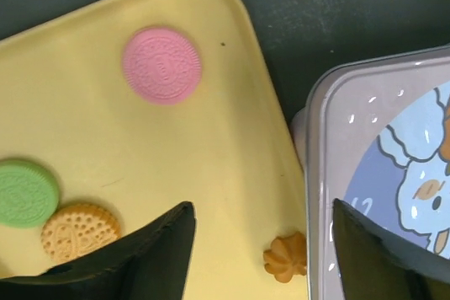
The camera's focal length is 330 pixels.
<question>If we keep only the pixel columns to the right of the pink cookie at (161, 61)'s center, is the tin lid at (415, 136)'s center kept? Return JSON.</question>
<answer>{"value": "yes"}</answer>
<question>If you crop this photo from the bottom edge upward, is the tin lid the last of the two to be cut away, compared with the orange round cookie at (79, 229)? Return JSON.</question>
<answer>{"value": "yes"}</answer>
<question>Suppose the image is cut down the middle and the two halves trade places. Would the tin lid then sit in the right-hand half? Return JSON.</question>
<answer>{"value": "no"}</answer>
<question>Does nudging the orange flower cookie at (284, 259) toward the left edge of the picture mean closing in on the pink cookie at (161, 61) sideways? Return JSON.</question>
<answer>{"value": "yes"}</answer>
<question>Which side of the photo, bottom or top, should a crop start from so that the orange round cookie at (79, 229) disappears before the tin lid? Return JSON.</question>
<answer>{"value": "bottom"}</answer>
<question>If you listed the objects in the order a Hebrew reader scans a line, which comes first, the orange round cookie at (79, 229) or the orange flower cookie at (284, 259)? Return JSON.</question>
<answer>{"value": "the orange flower cookie"}</answer>
